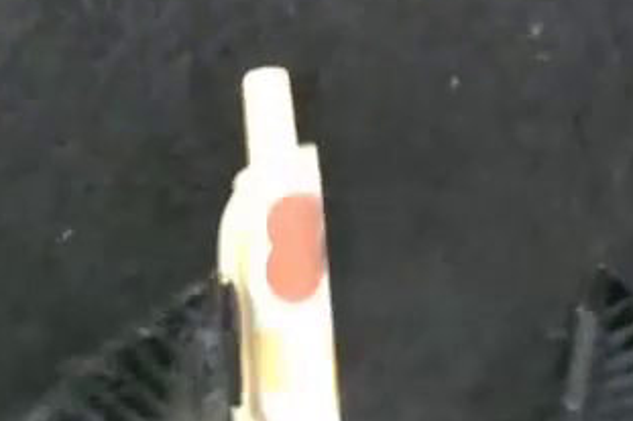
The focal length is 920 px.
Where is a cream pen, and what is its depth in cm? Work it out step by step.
Pixel: (294, 383)
Endpoints: (241, 382), (337, 374)
Span in the image = √((337 − 241)² + (382 − 374)²) = 96 px
Real span ≈ 1.3 cm
Depth = focal length × real span ÷ span in the image = 920 × 1.3 ÷ 96 = 12.5 cm
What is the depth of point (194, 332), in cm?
11.6
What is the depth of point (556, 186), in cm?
12.8
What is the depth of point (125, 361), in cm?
11.0
